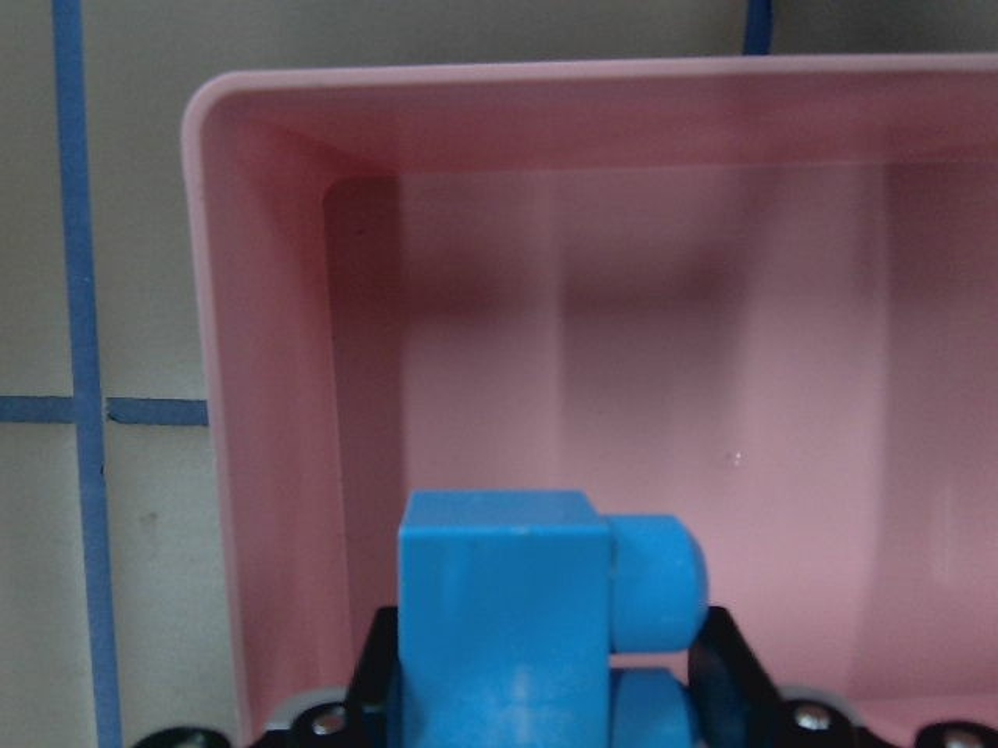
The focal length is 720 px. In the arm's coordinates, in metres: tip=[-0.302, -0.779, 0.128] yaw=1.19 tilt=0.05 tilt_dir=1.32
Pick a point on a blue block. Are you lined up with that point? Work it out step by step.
Blue block: pixel (504, 572)
Spot straight below the gripper: (559, 636)
Gap right in the picture: about -0.013 m
Gap up in the picture: about 0.027 m
Picture right, in the arm's axes = (cos(yaw), sin(yaw)) = (cos(1.19), sin(1.19)) = (0.372, 0.928)
Picture up, in the arm's axes = (-sin(yaw), cos(yaw)) = (-0.928, 0.372)
Move = gap right * picture right + gap up * picture up = -0.013 * (0.372, 0.928) + 0.027 * (-0.928, 0.372) = (-0.030, -0.002) m
New position = tip + move = (-0.302, -0.779) + (-0.030, -0.002) = (-0.332, -0.781) m
Length of the move = sqrt((-0.030)^2 + (-0.002)^2) = 0.030 m
Lined up (within 0.02 m)? 0.030 >= 0.02, so no
